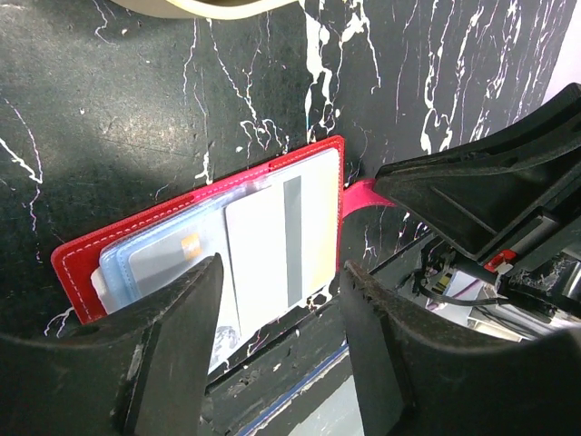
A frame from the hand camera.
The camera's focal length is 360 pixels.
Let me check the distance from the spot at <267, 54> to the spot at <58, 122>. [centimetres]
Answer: About 9.0 cm.
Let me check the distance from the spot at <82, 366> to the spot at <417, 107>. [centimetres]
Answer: About 27.7 cm.
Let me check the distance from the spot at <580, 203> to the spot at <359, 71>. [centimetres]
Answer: About 13.7 cm.
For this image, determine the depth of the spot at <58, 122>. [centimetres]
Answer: The spot at <58, 122> sits about 11.1 cm away.
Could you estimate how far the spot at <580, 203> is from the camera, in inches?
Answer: Its depth is about 7.2 in.
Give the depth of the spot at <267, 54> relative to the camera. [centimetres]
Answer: I'd estimate 15.8 cm.
